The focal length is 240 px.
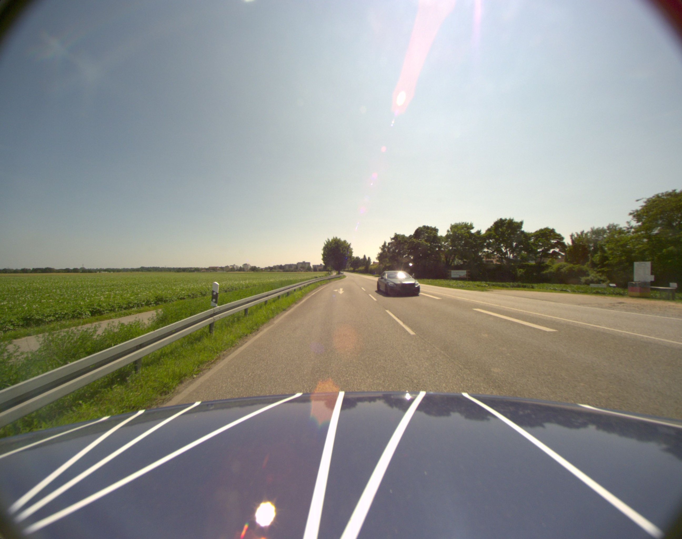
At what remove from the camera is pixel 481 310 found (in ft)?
29.4

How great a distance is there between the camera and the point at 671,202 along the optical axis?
104 ft

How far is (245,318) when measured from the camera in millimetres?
7336

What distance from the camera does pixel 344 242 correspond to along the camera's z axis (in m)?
69.4

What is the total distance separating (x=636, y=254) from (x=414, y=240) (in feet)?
106

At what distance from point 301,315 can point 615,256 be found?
173 ft

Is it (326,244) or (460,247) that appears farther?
(326,244)

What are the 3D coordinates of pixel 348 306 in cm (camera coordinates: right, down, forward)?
(28, 155, 1084)

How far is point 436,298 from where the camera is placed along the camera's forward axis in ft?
42.1

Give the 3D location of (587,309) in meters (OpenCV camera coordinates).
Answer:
(10.19, 1.55, 9.96)

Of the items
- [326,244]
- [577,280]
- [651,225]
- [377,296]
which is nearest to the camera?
[377,296]

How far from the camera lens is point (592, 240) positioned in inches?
1875

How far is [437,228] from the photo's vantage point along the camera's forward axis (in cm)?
5546

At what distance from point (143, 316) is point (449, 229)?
196ft

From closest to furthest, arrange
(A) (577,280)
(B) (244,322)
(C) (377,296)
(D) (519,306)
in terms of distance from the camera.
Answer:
(B) (244,322) < (D) (519,306) < (C) (377,296) < (A) (577,280)

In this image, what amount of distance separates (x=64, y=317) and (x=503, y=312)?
16.5 metres

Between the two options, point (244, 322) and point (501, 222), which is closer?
point (244, 322)

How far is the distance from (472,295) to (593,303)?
5.74 metres

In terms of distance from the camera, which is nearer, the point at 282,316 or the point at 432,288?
the point at 282,316

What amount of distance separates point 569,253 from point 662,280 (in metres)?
22.3

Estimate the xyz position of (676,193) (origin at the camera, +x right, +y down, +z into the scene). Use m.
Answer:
(44.75, -10.57, 32.06)

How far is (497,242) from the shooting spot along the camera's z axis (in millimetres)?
53554

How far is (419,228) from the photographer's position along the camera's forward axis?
56.3m
